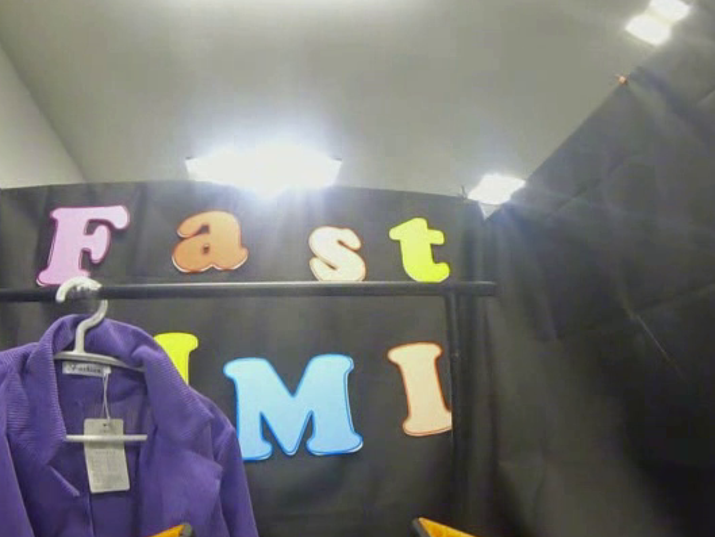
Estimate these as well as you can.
Out of the spot at (x=446, y=225) and the spot at (x=289, y=81), the one further from the camera is the spot at (x=289, y=81).
From the look of it, the spot at (x=254, y=104) is two hundred fifty-one centimetres from the camera.
Comparing how far the spot at (x=46, y=475) and the spot at (x=350, y=314) are from the camera, the nearer is the spot at (x=46, y=475).
From the viewpoint of this photo, the spot at (x=289, y=267) is one hundred twenty-seven centimetres away.
Looking through the camera, the spot at (x=316, y=85) is about two hundred forty-three centimetres away.
